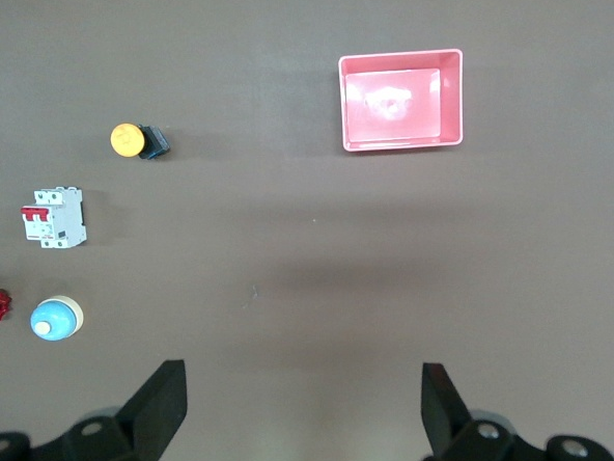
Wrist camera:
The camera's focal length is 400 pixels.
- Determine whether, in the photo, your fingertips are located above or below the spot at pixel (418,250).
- Below
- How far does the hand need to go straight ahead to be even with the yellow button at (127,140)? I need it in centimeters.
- 32.7 cm
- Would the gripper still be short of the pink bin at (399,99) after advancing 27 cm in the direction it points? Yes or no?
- Yes
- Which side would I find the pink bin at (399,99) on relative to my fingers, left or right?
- Right
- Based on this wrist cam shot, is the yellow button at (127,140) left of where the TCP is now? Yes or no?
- Yes
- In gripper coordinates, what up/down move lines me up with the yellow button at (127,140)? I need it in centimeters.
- 12.5 cm up
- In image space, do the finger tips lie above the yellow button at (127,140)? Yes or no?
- No
